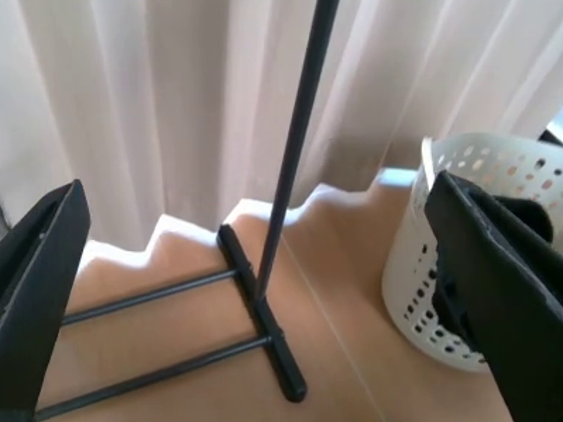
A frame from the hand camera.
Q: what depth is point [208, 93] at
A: 764 millimetres.
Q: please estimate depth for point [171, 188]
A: 947 millimetres.
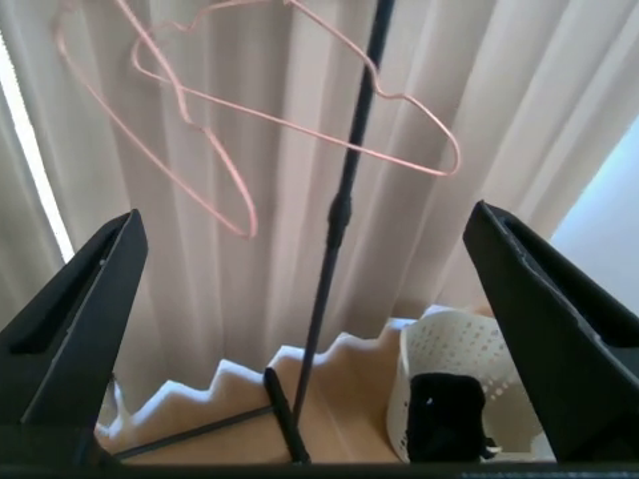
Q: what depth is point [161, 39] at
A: 580 millimetres.
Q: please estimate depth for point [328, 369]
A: 1380 millimetres.
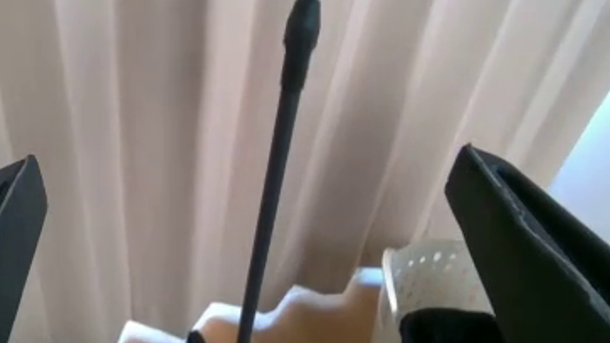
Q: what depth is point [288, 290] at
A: 1300 millimetres.
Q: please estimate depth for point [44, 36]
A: 629 millimetres.
